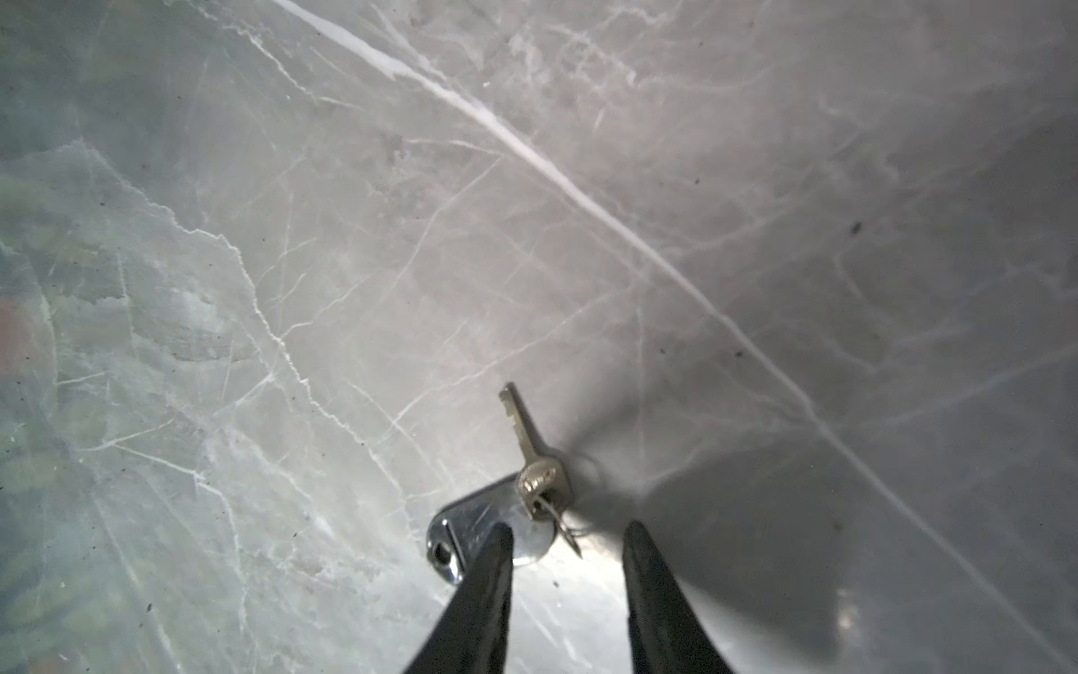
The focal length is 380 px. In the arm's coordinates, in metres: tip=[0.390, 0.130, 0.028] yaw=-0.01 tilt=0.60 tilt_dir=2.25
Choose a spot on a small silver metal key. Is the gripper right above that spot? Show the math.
Small silver metal key: pixel (544, 490)
Where the gripper would land: (560, 541)
Offset right in the picture ≈ -0.008 m
Offset up in the picture ≈ 0.008 m
Picture right, in the arm's axes = (cos(yaw), sin(yaw)) = (cos(-0.01), sin(-0.01)) = (1.000, -0.010)
Picture up, in the arm's axes = (-sin(yaw), cos(yaw)) = (0.010, 1.000)
Move = offset right × picture right + offset up × picture up = -0.008 × (1.000, -0.010) + 0.008 × (0.010, 1.000) = (-0.008, 0.008) m
New position = tip + move = (0.390, 0.130) + (-0.008, 0.008) = (0.382, 0.138) m
Length of the move = √((-0.008)² + 0.008²) = 0.011 m
Lined up (within 0.02 m)? 0.011 < 0.02, so yes
